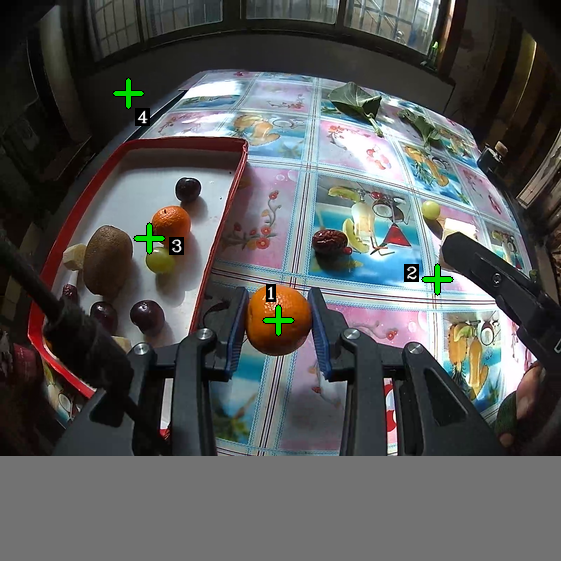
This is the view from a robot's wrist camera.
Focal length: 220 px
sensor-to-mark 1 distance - 9.1 centimetres
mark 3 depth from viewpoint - 18.3 centimetres
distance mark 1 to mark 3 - 15.8 centimetres
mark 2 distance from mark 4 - 176.2 centimetres
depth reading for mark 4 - 96.6 centimetres
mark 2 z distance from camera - 17.5 centimetres
